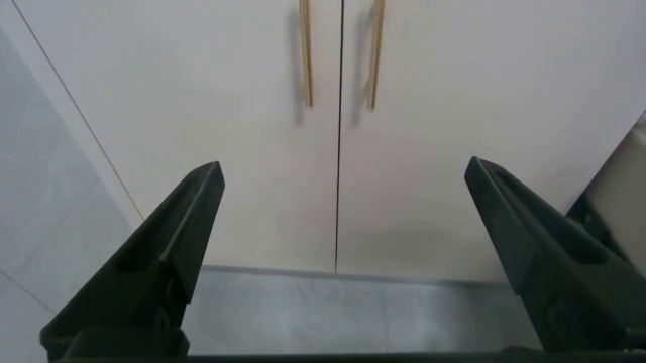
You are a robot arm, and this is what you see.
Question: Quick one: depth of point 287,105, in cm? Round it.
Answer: 44

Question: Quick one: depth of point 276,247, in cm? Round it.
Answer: 66

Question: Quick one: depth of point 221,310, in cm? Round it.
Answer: 76

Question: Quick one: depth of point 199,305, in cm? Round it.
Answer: 77

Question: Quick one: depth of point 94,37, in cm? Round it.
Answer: 39

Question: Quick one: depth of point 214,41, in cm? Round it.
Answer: 38

